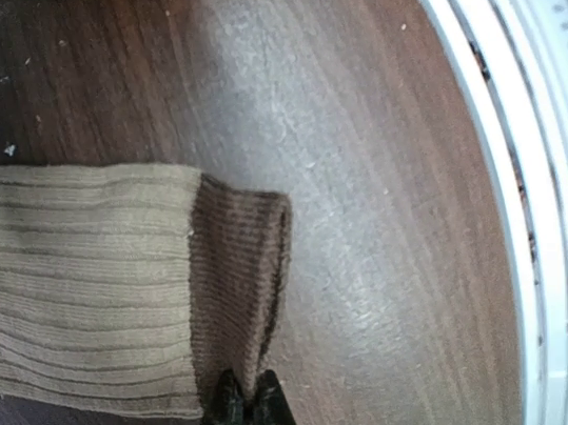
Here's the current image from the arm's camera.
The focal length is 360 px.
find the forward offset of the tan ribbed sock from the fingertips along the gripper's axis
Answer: 1.4 cm
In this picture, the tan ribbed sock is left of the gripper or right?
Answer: left
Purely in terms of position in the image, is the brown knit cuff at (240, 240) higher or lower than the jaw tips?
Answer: higher
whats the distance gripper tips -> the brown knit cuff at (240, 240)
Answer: 4.4 cm
